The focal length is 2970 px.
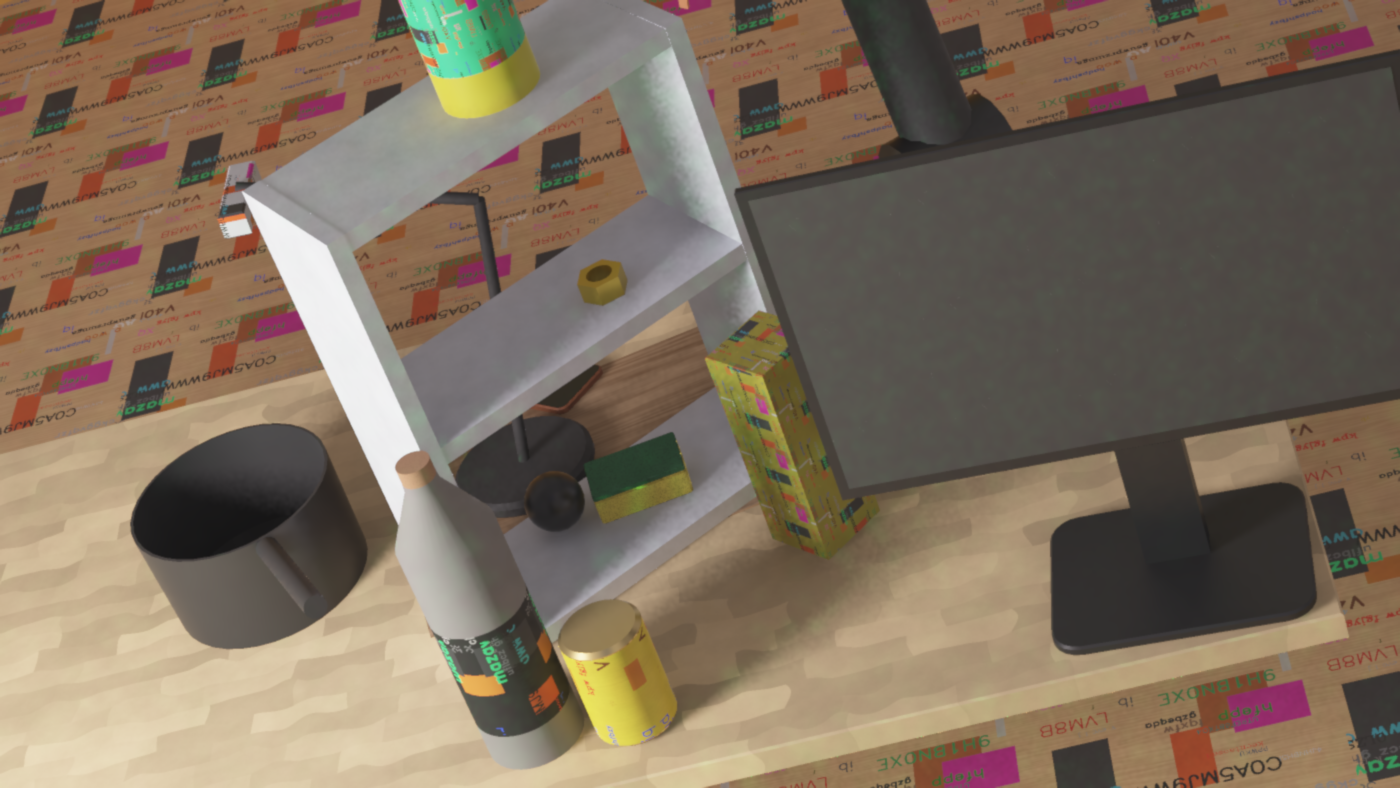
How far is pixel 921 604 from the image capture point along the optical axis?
8.420ft

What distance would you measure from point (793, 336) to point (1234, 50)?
2079mm

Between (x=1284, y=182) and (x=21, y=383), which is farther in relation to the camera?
(x=21, y=383)

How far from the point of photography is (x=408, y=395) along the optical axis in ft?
8.169

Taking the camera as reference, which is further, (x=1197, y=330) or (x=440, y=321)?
(x=440, y=321)

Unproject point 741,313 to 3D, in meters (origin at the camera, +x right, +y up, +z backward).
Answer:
(0.038, 0.074, -2.734)

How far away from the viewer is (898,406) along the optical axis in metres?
2.412

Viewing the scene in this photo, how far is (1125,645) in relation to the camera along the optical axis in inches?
96.13

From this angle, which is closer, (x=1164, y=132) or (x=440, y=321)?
(x=1164, y=132)

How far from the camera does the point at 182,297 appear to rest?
463.3 centimetres

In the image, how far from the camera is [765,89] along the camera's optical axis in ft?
15.091

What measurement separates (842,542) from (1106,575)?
263 mm

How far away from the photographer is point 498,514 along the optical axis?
9.309 feet

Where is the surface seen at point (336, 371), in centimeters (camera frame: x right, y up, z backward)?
(-31.7, 2.0, -259.2)

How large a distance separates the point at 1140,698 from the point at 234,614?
1.066m

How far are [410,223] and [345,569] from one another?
1.837 metres

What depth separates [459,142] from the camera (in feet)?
8.081
